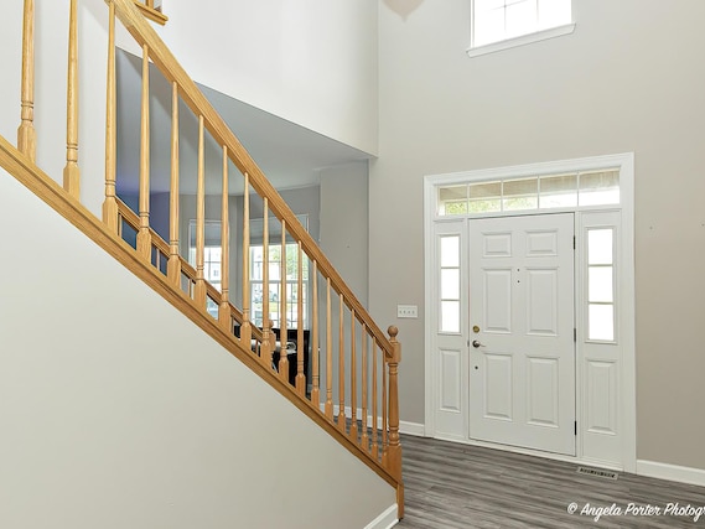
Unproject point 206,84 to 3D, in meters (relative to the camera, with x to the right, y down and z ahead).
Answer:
(-0.85, -1.05, 2.99)

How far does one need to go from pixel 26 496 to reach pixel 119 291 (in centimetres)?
55

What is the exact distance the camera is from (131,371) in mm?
1498

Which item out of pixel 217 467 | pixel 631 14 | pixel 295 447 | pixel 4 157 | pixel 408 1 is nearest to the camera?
pixel 4 157

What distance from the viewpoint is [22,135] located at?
1296mm

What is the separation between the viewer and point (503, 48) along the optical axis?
14.0 ft

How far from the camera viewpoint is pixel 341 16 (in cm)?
434

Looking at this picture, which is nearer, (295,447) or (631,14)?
(295,447)

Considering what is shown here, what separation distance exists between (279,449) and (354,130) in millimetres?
3132

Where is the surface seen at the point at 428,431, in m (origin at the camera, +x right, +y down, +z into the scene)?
(0.67, 1.49, 4.58)

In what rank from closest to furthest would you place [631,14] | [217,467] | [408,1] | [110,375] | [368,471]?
[110,375], [217,467], [368,471], [631,14], [408,1]

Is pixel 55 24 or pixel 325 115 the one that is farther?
pixel 325 115

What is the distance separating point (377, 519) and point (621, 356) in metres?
2.25

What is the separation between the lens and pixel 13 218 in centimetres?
122

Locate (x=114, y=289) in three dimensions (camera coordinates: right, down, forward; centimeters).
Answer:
(-68, 7, 146)

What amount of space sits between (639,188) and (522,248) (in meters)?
0.94

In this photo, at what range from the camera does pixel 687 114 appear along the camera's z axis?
3.59m

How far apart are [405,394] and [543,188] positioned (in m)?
2.17

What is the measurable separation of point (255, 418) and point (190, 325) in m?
0.49

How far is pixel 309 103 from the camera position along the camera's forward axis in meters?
3.91

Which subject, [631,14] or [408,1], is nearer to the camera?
[631,14]

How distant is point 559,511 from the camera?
10.1ft

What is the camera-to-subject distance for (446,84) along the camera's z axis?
178 inches
